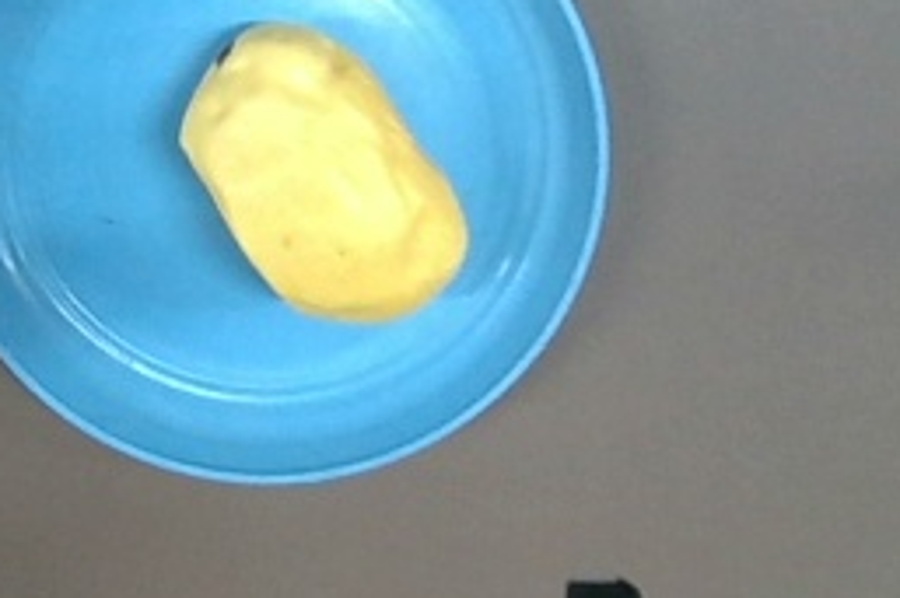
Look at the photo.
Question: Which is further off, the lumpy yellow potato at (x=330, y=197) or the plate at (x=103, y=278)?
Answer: the plate

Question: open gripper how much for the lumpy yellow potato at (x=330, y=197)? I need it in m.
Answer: 0.056 metres

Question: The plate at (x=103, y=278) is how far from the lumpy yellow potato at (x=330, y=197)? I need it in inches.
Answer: 3.6 inches

